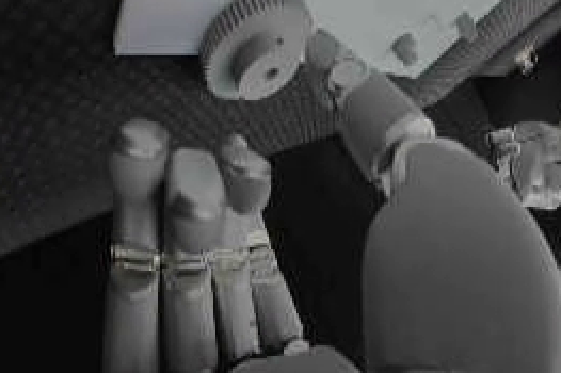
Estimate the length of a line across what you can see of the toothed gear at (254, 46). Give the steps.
Actual size ≈ 5.6 cm
Edges: (211, 90), (301, 0)
Size in the image = √((301 − 211)² + (90 − 0)²) = 127 px
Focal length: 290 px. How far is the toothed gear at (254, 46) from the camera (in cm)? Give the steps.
Depth = focal length × actual size / size in the image = 290 × 5.6 / 127 = 12.8 cm
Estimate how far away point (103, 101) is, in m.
0.12
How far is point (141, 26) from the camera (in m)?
0.10
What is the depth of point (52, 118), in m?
0.10
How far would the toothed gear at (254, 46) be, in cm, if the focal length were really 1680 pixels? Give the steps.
Depth = focal length × actual size / size in the image = 1680 × 5.6 / 127 = 74.1 cm
